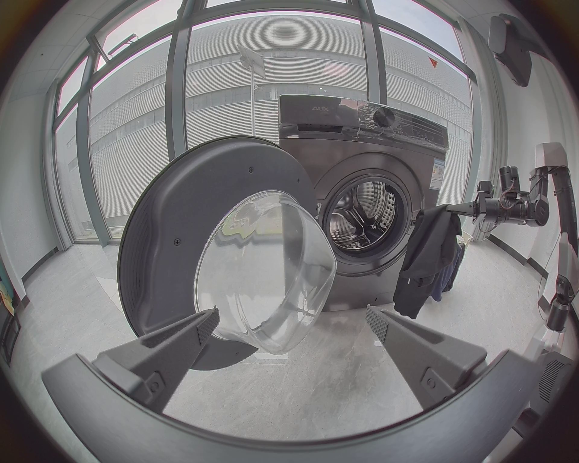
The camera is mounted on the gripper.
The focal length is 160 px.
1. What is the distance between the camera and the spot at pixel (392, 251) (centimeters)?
54.0
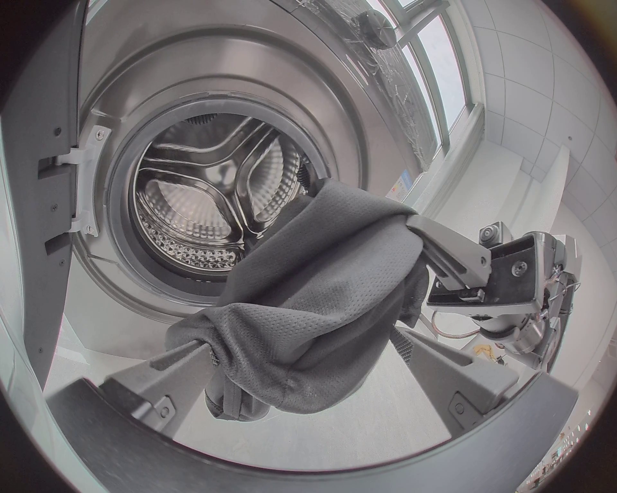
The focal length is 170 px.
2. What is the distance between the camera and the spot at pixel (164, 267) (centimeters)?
23.5
